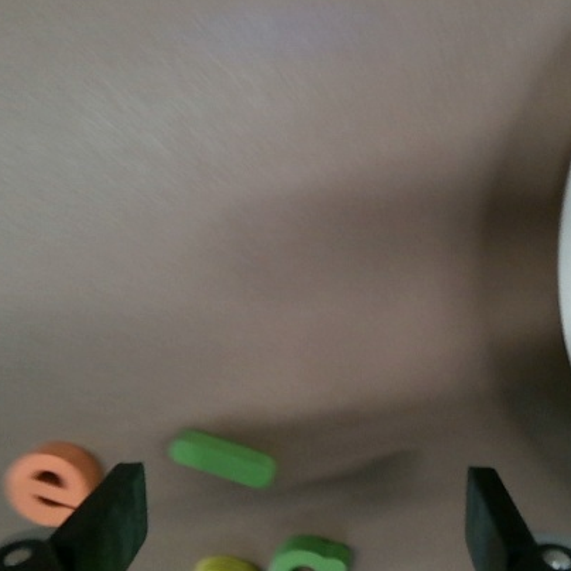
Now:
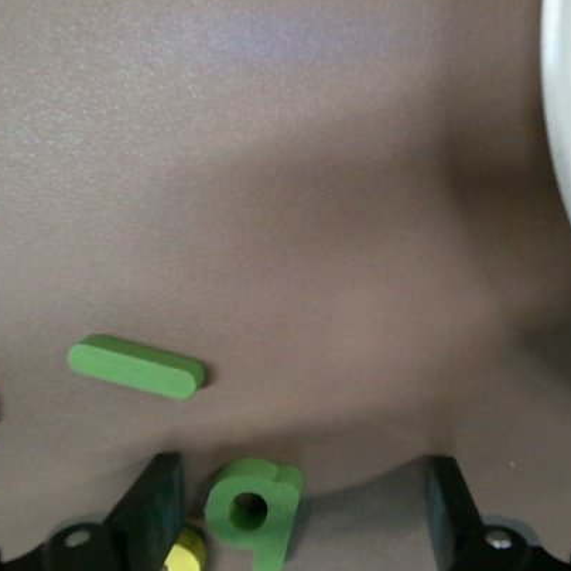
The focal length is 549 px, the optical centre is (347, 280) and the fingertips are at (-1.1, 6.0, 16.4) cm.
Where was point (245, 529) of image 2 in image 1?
out of view
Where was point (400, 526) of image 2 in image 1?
out of view
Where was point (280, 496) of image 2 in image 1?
[328, 568]
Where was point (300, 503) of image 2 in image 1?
out of view
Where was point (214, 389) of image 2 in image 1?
[283, 480]
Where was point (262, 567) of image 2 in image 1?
out of view
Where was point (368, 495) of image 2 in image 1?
out of view
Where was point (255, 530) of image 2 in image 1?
out of view
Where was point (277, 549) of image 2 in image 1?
out of view
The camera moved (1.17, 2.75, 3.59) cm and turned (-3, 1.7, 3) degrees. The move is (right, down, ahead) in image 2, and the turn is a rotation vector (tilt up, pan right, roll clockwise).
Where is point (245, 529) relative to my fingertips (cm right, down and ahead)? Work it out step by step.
In image 1: out of view, so can't triangulate
Depth by eye ≈ 14.7 cm
Right of the camera = (x - centre x) * depth / focal length = (245 - 347) * 14.7 / 549 = -2.7 cm
Down from the camera = (y - centre y) * depth / focal length = (529 - 280) * 14.7 / 549 = 6.7 cm
From the fingertips = (right, down, depth) - fingertips = (-2.7, 6.7, 14.7) - (-1.1, 6.0, 16.4) = (-1.6, 0.7, -1.7) cm
Between the fingers? yes
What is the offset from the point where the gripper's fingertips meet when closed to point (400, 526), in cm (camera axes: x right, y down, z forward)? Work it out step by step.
In image 1: out of view, so can't triangulate
Depth by eye ≈ 15.5 cm
Right of the camera = (x - centre x) * depth / focal length = (400 - 347) * 15.5 / 549 = 1.5 cm
Down from the camera = (y - centre y) * depth / focal length = (526 - 280) * 15.5 / 549 = 6.9 cm
From the fingertips = (right, down, depth) - fingertips = (1.5, 6.9, 15.5) - (-1.1, 6.0, 16.4) = (2.6, 0.9, -0.9) cm
Between the fingers? maybe
